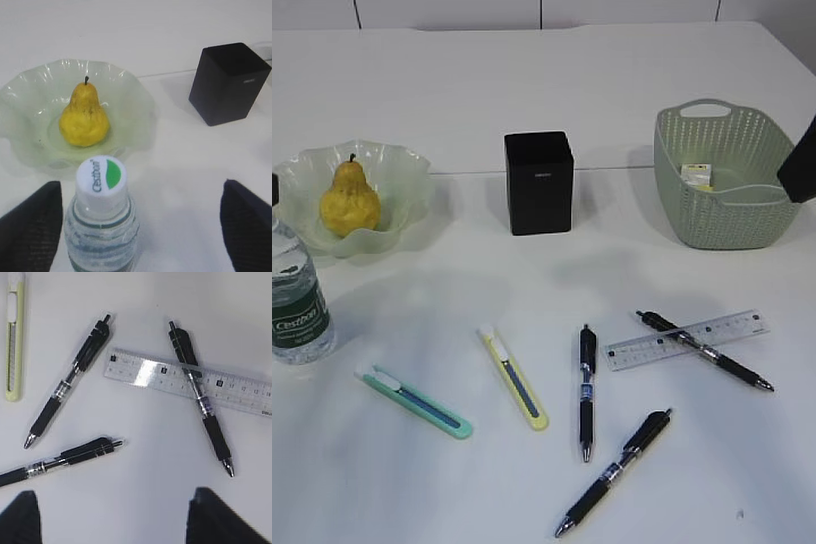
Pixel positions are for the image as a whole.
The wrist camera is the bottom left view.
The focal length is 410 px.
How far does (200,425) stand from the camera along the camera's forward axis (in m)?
0.369

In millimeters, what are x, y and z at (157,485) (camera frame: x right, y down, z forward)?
(19, 69, 367)

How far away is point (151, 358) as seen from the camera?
0.383 meters

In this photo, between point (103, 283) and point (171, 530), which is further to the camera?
point (103, 283)

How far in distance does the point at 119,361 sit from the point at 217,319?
0.096 metres

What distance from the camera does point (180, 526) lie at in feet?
1.183

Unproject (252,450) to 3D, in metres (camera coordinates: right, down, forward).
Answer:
(0.099, 0.036, 0.360)

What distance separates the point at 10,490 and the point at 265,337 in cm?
27.1

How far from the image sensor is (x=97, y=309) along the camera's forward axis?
15.56 inches

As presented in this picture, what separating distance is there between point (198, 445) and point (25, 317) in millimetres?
207

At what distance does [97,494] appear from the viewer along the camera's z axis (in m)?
0.374

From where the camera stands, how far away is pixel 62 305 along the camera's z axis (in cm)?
40.1

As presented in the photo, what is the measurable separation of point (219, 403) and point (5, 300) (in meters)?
0.232

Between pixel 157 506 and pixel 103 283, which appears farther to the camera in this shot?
pixel 103 283

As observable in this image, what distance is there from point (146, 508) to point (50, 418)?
12.1 cm

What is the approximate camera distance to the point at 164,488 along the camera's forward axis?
0.366 metres

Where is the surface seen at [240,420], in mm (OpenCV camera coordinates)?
(90, 11, 364)

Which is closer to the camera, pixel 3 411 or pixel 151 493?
pixel 151 493

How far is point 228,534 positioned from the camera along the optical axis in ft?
0.301

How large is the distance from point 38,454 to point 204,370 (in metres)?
0.171

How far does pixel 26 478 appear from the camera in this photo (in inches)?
14.84
